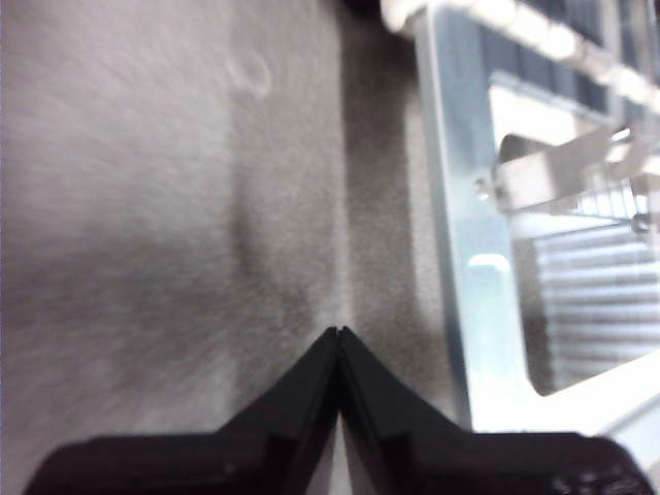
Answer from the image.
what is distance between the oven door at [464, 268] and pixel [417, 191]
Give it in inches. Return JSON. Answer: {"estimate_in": 2.8}
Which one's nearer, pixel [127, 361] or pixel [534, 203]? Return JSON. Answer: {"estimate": "pixel [127, 361]"}
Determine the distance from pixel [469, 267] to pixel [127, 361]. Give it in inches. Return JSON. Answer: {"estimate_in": 3.7}
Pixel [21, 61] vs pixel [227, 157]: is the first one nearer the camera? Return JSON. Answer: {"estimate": true}
